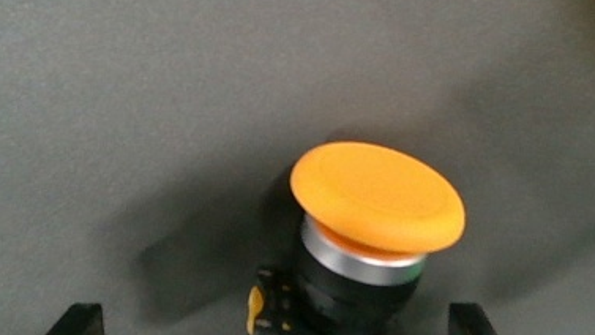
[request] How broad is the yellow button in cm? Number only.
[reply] 3.9
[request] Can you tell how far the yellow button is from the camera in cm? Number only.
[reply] 13.2
